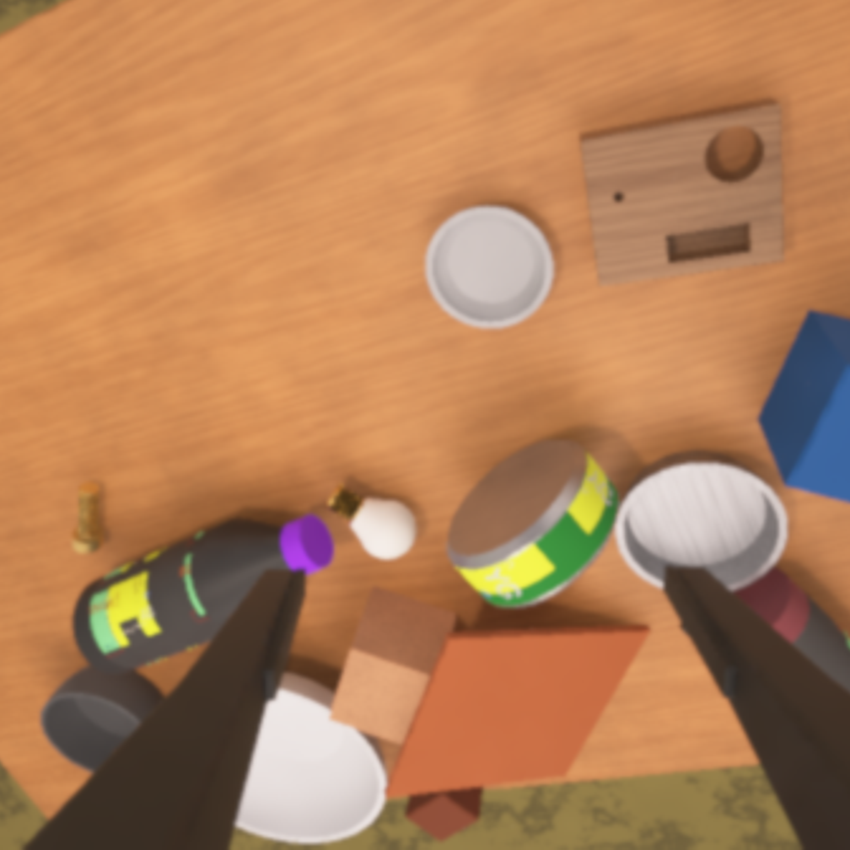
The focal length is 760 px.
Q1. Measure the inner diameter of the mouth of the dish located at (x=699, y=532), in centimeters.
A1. 7.6

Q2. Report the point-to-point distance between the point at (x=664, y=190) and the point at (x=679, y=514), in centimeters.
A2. 17.8

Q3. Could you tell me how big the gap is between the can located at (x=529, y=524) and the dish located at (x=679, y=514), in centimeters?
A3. 1.2

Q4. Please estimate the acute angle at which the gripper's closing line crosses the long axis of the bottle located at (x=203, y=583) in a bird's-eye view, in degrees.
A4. 32

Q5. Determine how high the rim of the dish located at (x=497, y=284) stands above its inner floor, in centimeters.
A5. 1.0

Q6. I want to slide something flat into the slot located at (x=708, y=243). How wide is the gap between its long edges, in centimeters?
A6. 1.3

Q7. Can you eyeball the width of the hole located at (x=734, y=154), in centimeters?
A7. 2.3

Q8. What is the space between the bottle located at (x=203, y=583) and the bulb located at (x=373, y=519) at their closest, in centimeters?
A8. 0.9

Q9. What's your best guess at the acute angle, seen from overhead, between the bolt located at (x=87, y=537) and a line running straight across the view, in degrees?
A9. 77

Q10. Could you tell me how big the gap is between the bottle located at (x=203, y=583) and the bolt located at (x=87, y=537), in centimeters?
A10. 1.6

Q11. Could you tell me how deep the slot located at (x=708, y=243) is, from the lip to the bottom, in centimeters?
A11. 1.3

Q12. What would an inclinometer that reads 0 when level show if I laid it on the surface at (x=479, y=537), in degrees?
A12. 90

